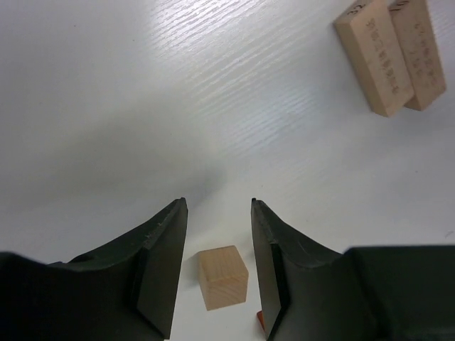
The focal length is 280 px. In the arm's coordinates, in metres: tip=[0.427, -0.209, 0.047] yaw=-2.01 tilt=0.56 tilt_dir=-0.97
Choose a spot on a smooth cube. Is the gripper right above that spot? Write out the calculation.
Smooth cube: pixel (222, 277)
Going straight down, the gripper lands at: (202, 178)
Offset right in the image ≈ 0.006 m
Offset up in the image ≈ -0.064 m
Image right, in the arm's axes = (cos(yaw), sin(yaw)) = (cos(-2.01), sin(-2.01)) = (-0.425, -0.905)
Image up, in the arm's axes = (-sin(yaw), cos(yaw)) = (0.905, -0.425)
Move = offset right · image right + offset up · image up = 0.006 · (-0.425, -0.905) + (-0.064) · (0.905, -0.425) = (-0.060, 0.022) m
Goal = tip + move = (0.427, -0.209) + (-0.060, 0.022) = (0.367, -0.187) m
Distance to move = √((-0.060)² + 0.022²) = 0.064 m
Lined up (within 0.02 m)? 0.064 ≥ 0.02, so no
